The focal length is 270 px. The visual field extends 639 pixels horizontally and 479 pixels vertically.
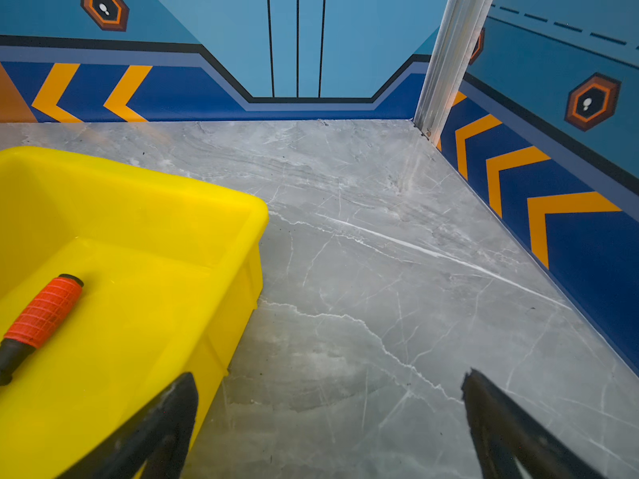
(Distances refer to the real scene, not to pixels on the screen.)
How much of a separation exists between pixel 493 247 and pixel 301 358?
0.210 meters

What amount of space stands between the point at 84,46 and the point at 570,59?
0.554 metres

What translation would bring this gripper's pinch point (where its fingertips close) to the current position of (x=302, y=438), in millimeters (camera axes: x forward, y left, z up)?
(57, 12, -55)

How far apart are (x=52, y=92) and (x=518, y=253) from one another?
0.591m

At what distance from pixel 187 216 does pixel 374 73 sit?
0.380m

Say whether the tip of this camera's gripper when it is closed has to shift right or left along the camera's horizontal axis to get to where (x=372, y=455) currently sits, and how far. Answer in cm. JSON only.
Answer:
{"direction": "right", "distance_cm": 2.7}

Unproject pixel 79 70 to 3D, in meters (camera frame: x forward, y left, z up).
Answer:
(0.353, 0.309, 0.204)

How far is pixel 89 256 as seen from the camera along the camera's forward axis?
8.48 inches

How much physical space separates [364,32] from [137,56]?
0.309 m

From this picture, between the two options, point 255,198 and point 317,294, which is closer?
point 255,198

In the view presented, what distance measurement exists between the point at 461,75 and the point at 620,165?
253mm

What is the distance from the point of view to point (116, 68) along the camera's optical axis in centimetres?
35.9

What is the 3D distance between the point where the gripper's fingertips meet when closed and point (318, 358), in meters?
0.089

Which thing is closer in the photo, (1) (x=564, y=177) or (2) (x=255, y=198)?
(2) (x=255, y=198)

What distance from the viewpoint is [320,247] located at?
244 mm

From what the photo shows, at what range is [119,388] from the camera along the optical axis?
0.160 meters

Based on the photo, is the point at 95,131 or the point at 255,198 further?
the point at 95,131

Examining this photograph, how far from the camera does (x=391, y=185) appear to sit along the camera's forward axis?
31.4 cm

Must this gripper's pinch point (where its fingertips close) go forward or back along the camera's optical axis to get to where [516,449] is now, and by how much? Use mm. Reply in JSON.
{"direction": "back", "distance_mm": 28}

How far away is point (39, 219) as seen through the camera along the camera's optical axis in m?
0.197

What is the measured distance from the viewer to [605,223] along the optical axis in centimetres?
24.6

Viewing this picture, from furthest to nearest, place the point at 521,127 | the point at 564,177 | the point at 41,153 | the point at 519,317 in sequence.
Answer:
the point at 521,127 → the point at 564,177 → the point at 519,317 → the point at 41,153

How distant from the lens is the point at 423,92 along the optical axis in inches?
17.78

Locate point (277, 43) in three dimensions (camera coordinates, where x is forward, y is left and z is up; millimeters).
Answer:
(372, 58, 257)

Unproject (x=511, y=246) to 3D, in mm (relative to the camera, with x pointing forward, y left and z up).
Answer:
(260, -191, -7)

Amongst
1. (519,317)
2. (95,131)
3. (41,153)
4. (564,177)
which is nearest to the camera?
(41,153)

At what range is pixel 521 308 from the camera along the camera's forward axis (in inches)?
8.49
